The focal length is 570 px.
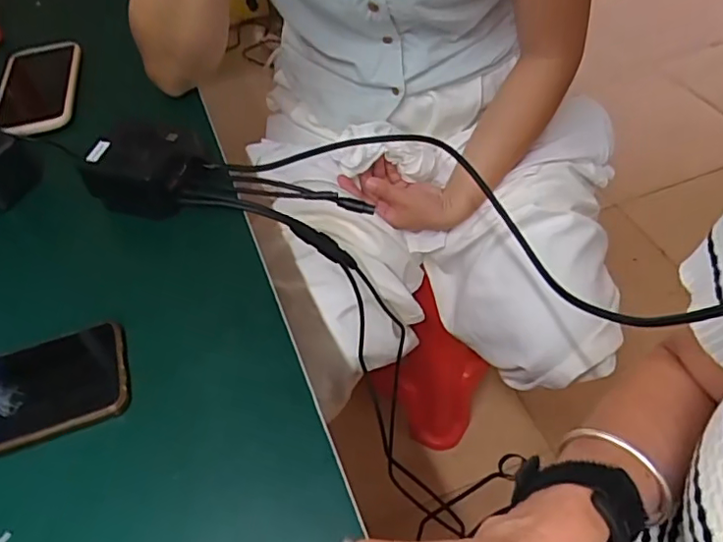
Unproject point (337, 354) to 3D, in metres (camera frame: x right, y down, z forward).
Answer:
(-0.027, 0.095, 0.637)

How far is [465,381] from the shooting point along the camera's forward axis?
1.02 meters

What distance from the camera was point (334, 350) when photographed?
2.088ft

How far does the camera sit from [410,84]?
2.203 feet

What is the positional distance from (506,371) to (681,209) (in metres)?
1.08

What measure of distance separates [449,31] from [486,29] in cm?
6.3

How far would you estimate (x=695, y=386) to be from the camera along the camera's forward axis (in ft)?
1.10

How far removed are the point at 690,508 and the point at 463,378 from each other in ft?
2.47

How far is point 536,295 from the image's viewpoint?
615 millimetres

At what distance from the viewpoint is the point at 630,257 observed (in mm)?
1371

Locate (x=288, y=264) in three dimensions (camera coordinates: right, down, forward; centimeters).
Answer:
(-8.4, -0.7, 64.8)

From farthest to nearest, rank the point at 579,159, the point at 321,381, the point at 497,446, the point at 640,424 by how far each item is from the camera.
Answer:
the point at 497,446, the point at 579,159, the point at 321,381, the point at 640,424

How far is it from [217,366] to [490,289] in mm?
382

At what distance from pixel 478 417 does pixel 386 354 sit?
1.454 feet

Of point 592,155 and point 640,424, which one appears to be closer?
point 640,424

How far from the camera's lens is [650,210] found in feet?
4.82

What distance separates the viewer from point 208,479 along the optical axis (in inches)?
13.72

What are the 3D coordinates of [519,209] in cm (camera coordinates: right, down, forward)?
(18.3, -7.1, 66.2)

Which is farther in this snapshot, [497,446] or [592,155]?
[497,446]

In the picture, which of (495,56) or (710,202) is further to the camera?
(710,202)

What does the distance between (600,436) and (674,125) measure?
1465 mm

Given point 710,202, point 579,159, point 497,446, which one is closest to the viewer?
point 579,159

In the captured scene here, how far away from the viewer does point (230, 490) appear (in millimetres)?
343
